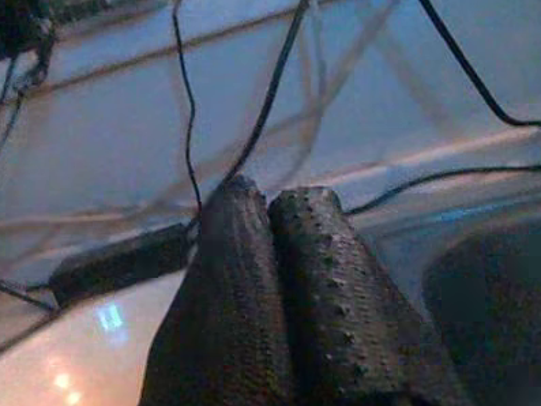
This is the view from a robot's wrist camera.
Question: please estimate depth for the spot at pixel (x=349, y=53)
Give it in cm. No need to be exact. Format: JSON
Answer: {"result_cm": 49}

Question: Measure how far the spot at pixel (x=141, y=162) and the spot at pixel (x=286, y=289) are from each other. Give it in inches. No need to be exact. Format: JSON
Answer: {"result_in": 19}

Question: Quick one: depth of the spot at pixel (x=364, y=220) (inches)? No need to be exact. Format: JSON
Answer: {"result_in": 20}

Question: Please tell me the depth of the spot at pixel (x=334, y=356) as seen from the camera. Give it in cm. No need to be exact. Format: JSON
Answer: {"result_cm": 6}

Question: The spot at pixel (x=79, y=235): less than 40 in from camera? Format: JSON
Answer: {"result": true}

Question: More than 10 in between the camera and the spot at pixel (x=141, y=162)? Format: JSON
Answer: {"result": true}

